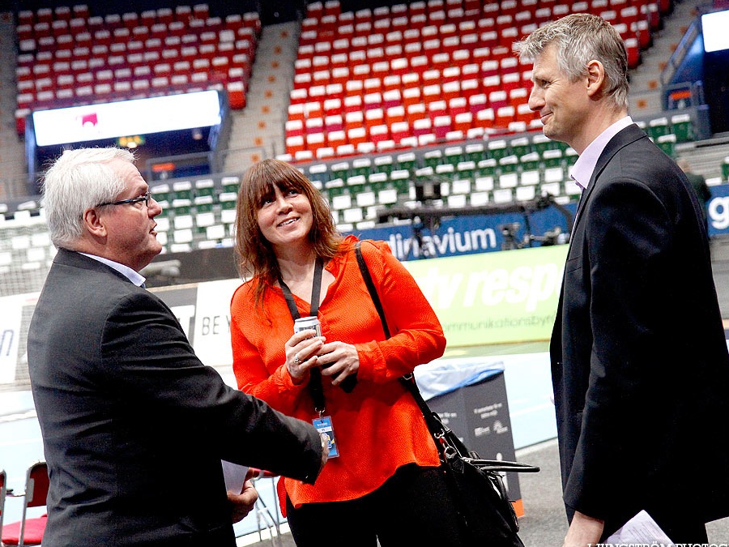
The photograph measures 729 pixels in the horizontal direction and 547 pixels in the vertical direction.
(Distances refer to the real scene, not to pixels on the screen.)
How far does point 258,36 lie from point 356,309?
2243cm

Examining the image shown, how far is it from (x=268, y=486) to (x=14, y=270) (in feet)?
14.8

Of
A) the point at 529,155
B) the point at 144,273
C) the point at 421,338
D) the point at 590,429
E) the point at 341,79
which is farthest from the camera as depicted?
the point at 341,79

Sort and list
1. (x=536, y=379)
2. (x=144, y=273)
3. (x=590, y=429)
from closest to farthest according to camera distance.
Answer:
(x=590, y=429) < (x=536, y=379) < (x=144, y=273)

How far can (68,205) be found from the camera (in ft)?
5.73

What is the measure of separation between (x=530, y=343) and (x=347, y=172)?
8137mm

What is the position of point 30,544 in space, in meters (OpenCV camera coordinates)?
(-1.42, 1.15, 3.36)

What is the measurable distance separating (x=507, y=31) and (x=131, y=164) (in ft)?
64.3

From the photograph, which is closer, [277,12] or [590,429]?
[590,429]

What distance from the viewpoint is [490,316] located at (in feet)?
27.0

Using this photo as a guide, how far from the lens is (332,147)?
60.5 feet

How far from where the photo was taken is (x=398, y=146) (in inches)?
689

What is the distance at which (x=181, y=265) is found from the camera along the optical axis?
10594 mm

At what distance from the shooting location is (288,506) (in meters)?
2.23

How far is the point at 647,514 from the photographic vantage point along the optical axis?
1506 mm

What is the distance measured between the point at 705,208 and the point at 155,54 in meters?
15.7

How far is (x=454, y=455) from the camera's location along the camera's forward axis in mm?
2217

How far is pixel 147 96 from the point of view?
20438mm

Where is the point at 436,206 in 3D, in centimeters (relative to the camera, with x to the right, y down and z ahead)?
(118, -109, 1289)

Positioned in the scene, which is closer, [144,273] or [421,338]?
[421,338]

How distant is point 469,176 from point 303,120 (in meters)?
6.01

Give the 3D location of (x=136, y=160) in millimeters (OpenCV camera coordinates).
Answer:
(-608, -302, 2104)

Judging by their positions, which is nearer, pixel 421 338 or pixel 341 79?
pixel 421 338
